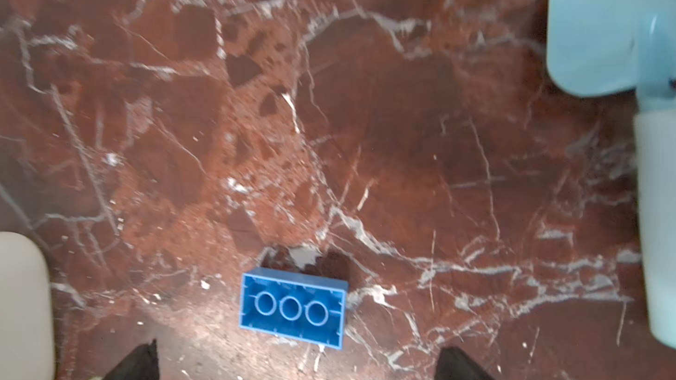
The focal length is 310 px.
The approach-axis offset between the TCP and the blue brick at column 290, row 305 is 7.9 cm.
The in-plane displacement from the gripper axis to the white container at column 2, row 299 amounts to 20.5 cm left and 8.5 cm down.
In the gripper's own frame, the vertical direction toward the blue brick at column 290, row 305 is down.
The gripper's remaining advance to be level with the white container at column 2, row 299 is 10.6 cm.
